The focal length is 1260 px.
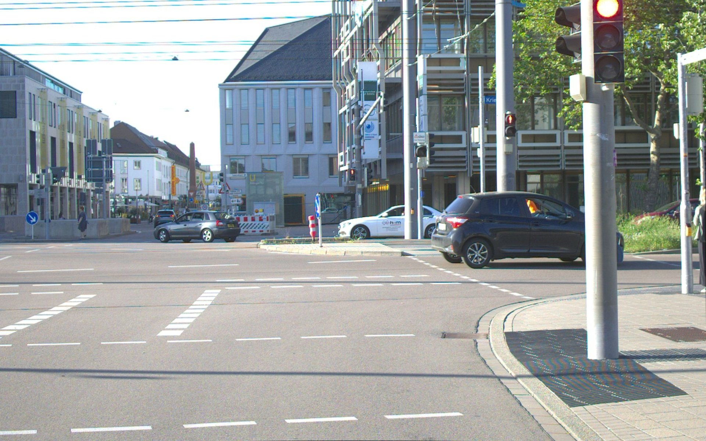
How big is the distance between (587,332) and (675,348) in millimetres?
1664

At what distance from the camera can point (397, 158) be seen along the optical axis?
66985mm

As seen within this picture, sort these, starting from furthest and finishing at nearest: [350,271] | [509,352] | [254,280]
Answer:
[350,271]
[254,280]
[509,352]

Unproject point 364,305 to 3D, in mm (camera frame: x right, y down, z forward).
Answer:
(184, 1230, 17328)

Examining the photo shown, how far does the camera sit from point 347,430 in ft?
26.9

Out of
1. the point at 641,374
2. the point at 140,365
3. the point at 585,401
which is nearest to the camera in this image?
the point at 585,401

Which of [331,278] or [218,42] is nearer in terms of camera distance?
[331,278]

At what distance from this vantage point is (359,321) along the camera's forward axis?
15080 mm

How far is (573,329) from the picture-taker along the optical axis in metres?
14.1

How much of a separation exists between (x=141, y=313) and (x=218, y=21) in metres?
21.9

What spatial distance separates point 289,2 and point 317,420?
26.8 metres

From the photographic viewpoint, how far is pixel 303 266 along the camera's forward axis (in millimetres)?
25630

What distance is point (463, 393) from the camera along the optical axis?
9734 millimetres

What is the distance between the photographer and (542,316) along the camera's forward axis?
1562 cm

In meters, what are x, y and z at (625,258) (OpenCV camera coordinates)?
(5.99, 0.92, 27.47)

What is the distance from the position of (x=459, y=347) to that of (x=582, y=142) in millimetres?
55008

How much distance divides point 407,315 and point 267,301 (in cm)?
318

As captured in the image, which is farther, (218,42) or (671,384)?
(218,42)

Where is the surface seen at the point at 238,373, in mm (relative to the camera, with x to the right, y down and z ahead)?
(-972, 1355, 10932)

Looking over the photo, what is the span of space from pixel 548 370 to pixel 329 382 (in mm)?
2045

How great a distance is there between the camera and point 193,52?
36875 millimetres

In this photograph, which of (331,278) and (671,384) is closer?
(671,384)

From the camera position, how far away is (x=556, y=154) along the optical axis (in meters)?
67.2
